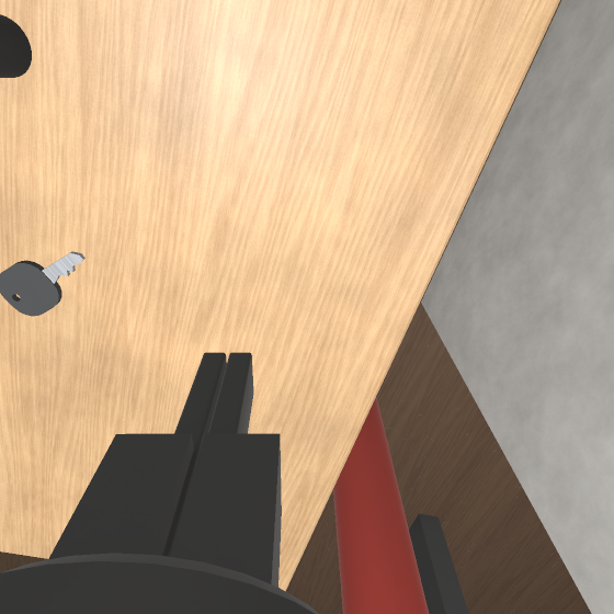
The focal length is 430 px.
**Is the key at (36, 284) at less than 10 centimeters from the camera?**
no

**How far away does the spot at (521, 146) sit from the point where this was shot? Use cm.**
75.0

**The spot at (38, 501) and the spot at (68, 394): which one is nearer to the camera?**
spot at (68, 394)

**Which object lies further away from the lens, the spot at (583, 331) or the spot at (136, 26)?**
spot at (583, 331)

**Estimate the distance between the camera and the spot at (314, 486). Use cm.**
28.1

